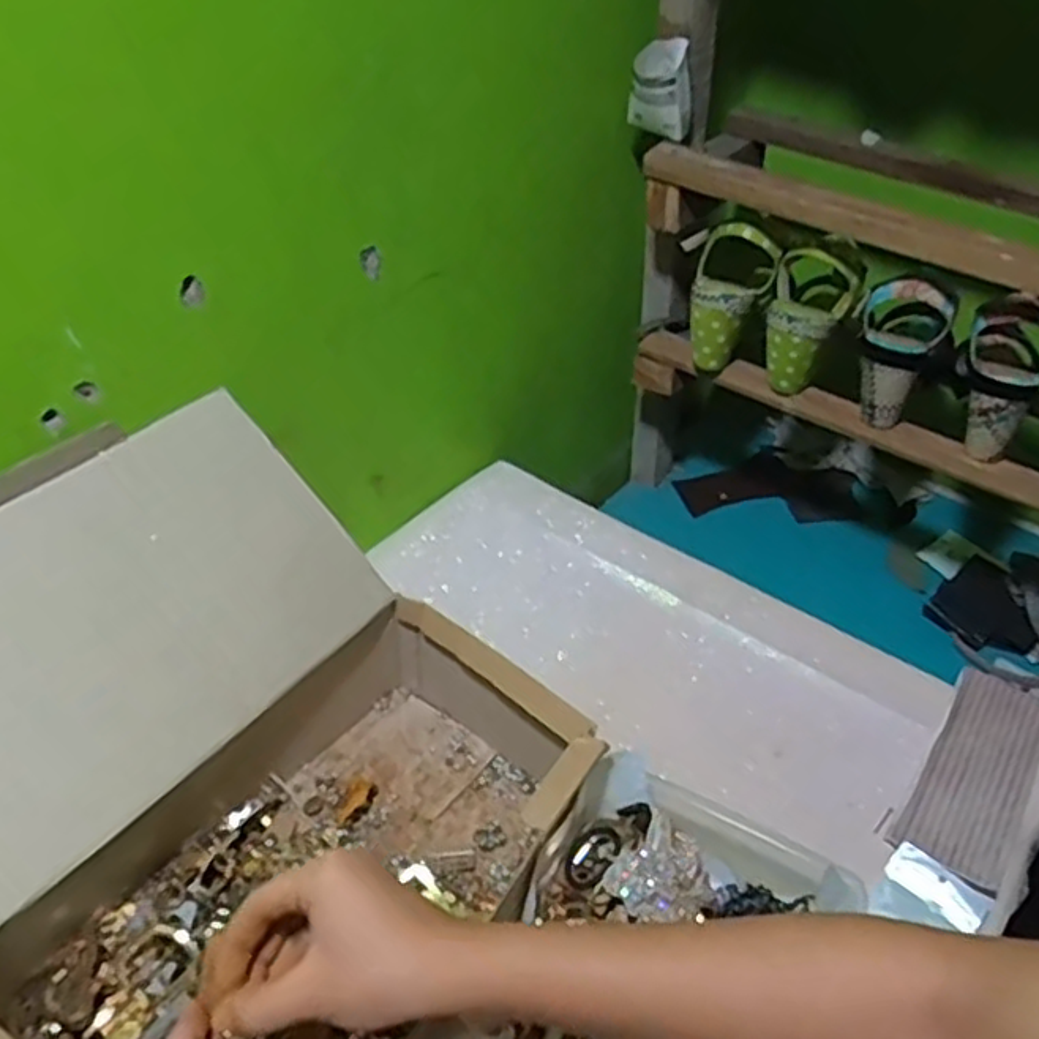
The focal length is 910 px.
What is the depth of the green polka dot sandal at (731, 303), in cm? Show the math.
Edges: (762, 230), (694, 366)
True span across the view ≈ 15.1 cm
Apparent span = √((762 − 694)² + (366 − 230)²) = 152 px
Depth = focal length × true span ÷ apparent span = 910 × 15.1 ÷ 152 = 90.4 cm
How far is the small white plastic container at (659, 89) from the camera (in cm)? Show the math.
Edges: (673, 36), (673, 141)
True span across the view ≈ 9.9 cm
Apparent span = 141 − 36 = 105 px
Depth = focal length × true span ÷ apparent span = 910 × 9.9 ÷ 105 = 85.8 cm
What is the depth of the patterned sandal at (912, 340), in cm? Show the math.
Edges: (934, 280), (864, 420)
True span across the view ≈ 14.6 cm
Apparent span = √((934 − 864)² + (420 − 280)²) = 157 px
Depth = focal length × true span ÷ apparent span = 910 × 14.6 ÷ 157 = 84.6 cm
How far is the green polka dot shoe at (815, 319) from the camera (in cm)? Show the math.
Edges: (843, 258), (774, 392)
True span across the view ≈ 14.6 cm
Apparent span = √((843 − 774)² + (392 − 258)²) = 151 px
Depth = focal length × true span ÷ apparent span = 910 × 14.6 ÷ 151 = 88.0 cm
